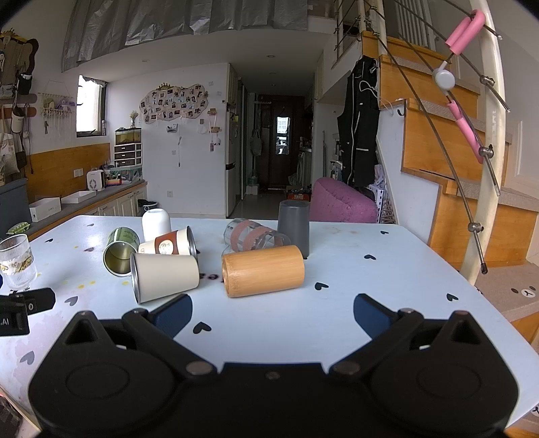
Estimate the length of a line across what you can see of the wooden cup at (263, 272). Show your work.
Real span ≈ 6.6 cm
Edges: (260, 249), (266, 292)
Span in the image = √((266 − 260)² + (292 − 249)²) = 43 px
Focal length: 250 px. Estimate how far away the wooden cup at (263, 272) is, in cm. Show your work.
Distance from the camera = focal length × real span / span in the image = 250 × 6.6 / 43 = 38.4 cm
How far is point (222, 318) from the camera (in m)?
0.34
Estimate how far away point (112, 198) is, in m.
2.15
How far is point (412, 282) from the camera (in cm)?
43.0
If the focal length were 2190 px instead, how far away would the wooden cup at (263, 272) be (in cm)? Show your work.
Distance from the camera = focal length × real span / span in the image = 2190 × 6.6 / 43 = 336.1 cm
